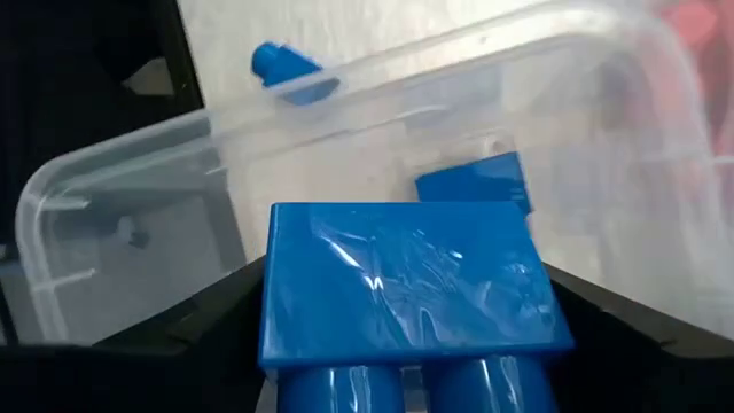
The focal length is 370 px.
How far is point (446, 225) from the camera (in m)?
0.083
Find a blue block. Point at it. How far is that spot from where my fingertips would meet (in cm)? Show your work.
Where the fingertips would meet: at (401, 270), depth ≈ 10.9 cm
Blue block: at (408, 285), depth ≈ 7.4 cm
Ahead = object depth − fingertip depth = 7.4 − 10.9 = -3.5 cm
Right of the fingertips ≈ -0.2 cm
Down from the fingertips ≈ -0.3 cm
Total distance = √(ahead² + right² + down²) = √((-3.5)² + (-0.2)² + (-0.3)²) = 3.5 cm
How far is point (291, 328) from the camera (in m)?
0.068
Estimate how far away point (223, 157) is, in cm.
30.6
